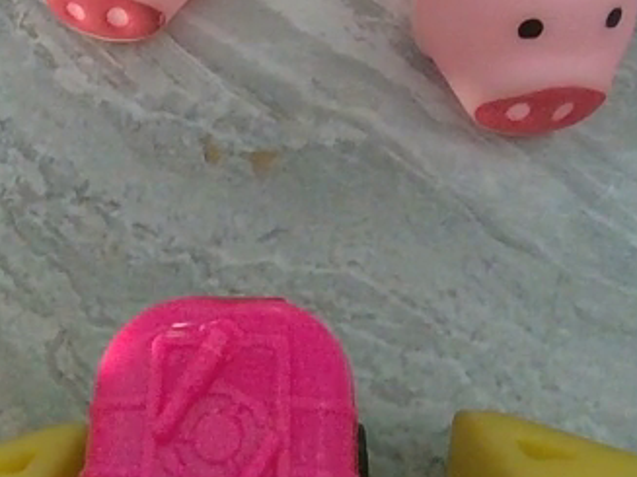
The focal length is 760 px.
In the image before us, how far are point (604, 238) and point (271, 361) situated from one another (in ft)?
0.20

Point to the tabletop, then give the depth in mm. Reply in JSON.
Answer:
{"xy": [285, 187], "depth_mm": 111}

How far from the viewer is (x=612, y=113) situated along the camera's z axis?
11.7 cm

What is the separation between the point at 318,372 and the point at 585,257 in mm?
54

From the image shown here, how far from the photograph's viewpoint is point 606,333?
10.7 centimetres

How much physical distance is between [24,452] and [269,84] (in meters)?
0.06

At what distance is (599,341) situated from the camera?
0.349 feet

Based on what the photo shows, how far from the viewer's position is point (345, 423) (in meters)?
0.07

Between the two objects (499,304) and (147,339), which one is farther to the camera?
(499,304)

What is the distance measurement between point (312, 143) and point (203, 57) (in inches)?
0.89

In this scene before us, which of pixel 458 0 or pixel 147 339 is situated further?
pixel 458 0

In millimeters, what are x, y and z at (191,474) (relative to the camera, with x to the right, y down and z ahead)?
(-11, 21, 69)

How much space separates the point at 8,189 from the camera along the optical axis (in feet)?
0.36

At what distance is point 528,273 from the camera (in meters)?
0.11

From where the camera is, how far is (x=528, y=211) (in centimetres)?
11.2

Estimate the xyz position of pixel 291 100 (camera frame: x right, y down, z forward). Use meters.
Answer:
(-0.004, -0.021, 0.115)

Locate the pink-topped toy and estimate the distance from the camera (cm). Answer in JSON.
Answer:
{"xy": [219, 450], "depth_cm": 6.9}

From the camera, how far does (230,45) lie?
118mm

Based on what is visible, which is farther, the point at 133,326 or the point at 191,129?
the point at 191,129
